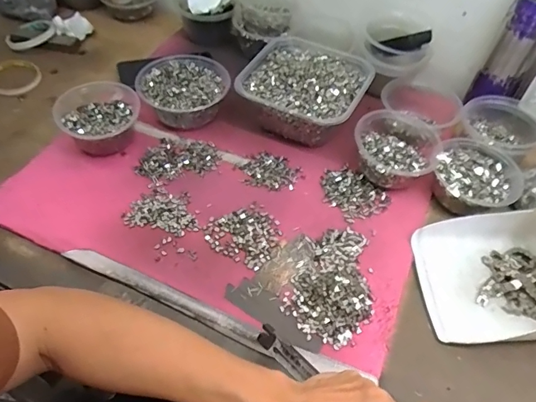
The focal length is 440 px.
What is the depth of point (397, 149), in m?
0.586
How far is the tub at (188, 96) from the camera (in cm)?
67.6
